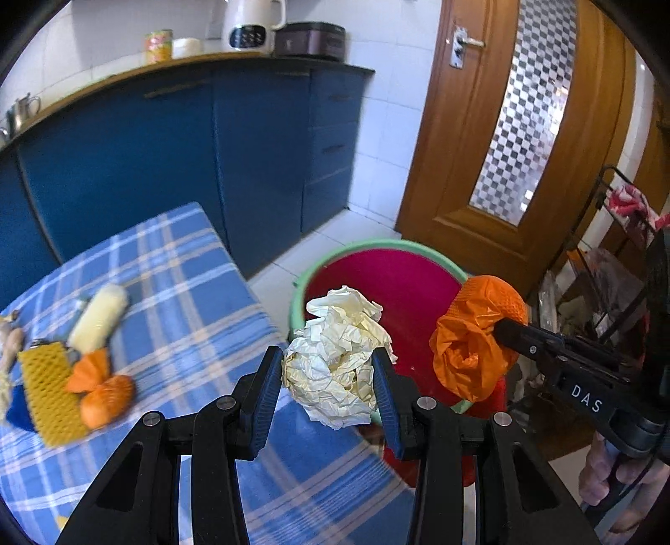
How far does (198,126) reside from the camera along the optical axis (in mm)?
467

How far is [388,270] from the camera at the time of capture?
37.0 centimetres

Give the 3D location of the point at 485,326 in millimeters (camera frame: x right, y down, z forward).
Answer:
(108, 27, 153)

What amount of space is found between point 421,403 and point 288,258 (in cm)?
104.7

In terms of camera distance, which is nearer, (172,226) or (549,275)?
(172,226)

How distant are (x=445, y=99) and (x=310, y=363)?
1.01 meters

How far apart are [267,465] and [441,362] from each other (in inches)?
5.77

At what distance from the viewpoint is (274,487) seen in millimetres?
131

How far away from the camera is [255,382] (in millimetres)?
88

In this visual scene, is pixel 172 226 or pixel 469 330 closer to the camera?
pixel 469 330

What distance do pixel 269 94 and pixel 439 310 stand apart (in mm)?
704

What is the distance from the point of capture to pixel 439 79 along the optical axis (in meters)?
0.65

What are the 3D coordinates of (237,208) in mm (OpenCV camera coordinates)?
(-281, -239, 733)

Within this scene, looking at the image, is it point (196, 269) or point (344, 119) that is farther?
point (344, 119)

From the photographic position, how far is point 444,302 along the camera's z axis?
351 mm

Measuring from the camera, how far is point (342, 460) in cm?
14.9

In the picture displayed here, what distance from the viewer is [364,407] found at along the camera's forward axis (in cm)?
10.1

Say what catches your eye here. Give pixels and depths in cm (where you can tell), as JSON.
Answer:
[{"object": "orange wrapper", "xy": [105, 390]}, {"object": "yellow foam net", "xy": [50, 390]}, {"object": "blue checked tablecloth", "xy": [176, 268], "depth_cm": 25.7}, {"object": "cream roll", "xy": [99, 319]}, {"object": "red basin", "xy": [377, 277], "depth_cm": 37.7}, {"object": "crumpled cream paper ball", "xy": [335, 361], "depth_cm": 10.2}]
